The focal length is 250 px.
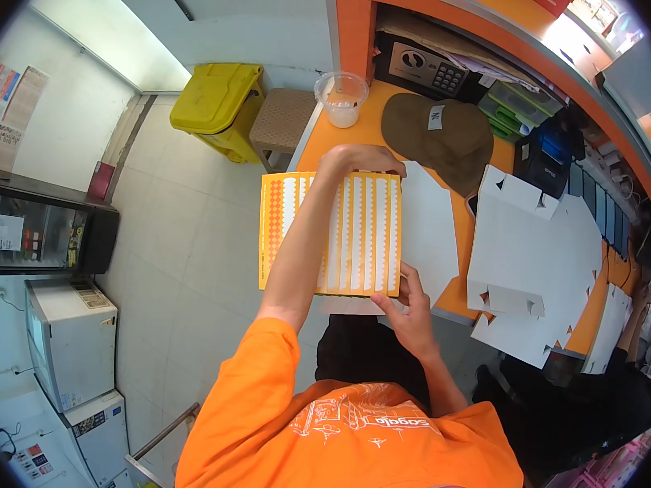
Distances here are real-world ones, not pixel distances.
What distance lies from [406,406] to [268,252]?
306mm

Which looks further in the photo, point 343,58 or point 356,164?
point 343,58

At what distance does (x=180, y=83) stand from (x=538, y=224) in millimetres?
2371

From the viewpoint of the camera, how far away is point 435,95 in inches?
16.88

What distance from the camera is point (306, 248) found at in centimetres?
29.4

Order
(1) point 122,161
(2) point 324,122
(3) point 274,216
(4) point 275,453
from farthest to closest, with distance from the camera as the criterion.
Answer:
(1) point 122,161 → (2) point 324,122 → (3) point 274,216 → (4) point 275,453

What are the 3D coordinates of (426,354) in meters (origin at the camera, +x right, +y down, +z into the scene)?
(0.138, 0.151, 0.295)

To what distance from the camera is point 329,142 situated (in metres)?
0.464

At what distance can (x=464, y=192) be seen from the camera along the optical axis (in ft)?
1.410

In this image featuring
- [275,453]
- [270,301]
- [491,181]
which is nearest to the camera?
[275,453]

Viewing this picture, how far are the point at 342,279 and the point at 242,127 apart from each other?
37.15 inches

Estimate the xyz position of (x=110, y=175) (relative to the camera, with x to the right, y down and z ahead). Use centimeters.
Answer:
(-197.6, -62.9, 158.1)

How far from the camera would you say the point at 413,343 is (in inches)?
11.58

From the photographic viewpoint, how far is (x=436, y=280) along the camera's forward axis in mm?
418

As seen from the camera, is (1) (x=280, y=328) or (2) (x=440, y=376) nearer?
(1) (x=280, y=328)

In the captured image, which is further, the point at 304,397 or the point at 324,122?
the point at 324,122

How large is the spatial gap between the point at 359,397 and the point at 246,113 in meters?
1.125

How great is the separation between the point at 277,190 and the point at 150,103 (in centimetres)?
228.3

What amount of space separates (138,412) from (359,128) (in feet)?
9.123

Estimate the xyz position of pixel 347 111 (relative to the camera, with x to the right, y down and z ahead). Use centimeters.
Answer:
(4.4, -27.1, 45.5)

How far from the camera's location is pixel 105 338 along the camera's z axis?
132.5 centimetres

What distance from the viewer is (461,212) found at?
1.420ft

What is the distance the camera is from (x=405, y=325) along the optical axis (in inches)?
11.52
